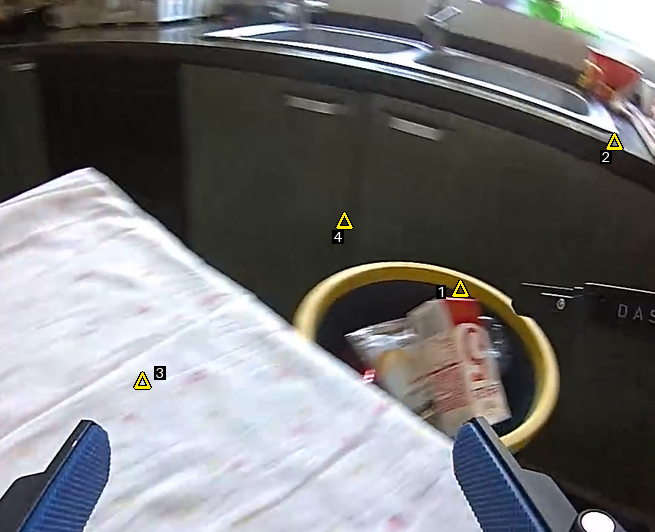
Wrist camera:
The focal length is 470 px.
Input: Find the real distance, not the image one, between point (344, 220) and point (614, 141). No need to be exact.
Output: 50 centimeters.
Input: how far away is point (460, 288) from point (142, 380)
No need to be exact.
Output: 33 centimeters.
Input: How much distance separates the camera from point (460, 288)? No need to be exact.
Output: 47 centimeters.
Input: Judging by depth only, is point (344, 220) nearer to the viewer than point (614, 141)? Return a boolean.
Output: False
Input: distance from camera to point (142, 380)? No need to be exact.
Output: 26 centimeters.
